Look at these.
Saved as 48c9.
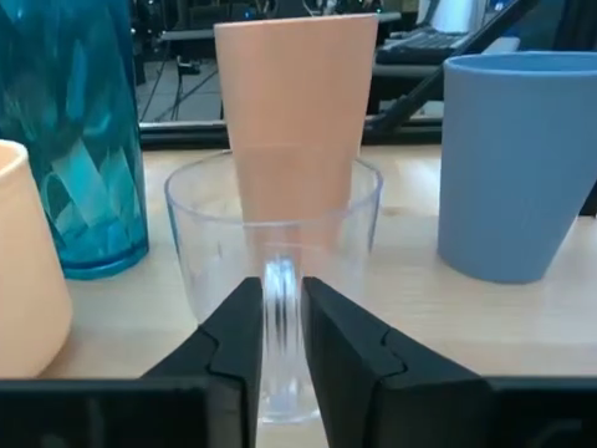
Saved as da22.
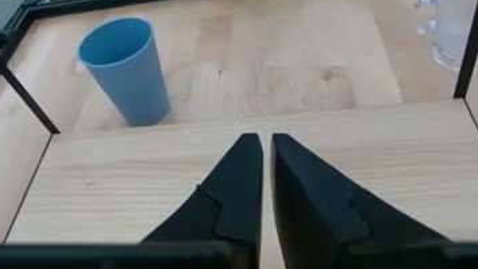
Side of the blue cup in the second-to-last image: right.
